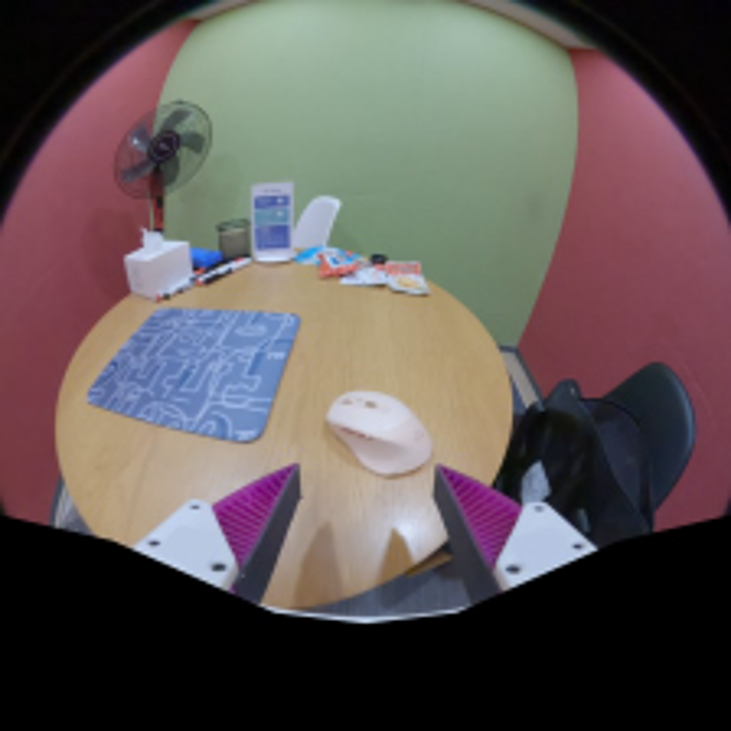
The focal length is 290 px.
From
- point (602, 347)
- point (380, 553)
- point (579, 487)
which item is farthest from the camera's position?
point (602, 347)

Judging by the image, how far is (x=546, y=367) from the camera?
141.3 centimetres

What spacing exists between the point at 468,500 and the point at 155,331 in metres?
0.497

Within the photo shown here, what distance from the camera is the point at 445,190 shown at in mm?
1167

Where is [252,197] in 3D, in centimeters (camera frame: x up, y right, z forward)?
(38.7, -26.2, 54.0)

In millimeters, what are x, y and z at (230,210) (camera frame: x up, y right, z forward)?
(808, -712, 1212)

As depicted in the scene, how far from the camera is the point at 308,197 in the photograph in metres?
1.204

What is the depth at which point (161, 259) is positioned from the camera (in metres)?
0.439

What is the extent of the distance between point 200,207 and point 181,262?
1052mm

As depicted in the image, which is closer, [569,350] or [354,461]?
[354,461]

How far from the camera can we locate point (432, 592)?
0.705m

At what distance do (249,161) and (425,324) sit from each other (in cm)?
128.6

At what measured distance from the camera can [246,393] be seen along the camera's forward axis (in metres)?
0.312

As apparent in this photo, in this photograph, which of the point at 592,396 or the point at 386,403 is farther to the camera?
the point at 592,396

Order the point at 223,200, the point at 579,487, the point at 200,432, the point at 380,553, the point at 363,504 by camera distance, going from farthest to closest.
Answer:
the point at 223,200 > the point at 579,487 > the point at 200,432 > the point at 363,504 > the point at 380,553

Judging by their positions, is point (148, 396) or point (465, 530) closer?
point (465, 530)

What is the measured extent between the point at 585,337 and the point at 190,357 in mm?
1531

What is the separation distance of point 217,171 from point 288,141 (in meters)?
0.409

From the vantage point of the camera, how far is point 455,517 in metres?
0.108

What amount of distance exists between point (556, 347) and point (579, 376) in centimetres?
25.1

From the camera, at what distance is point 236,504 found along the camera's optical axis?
0.349 ft

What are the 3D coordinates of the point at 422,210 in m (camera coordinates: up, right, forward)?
(0.758, 0.279, 1.242)

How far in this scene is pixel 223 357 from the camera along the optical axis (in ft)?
1.166
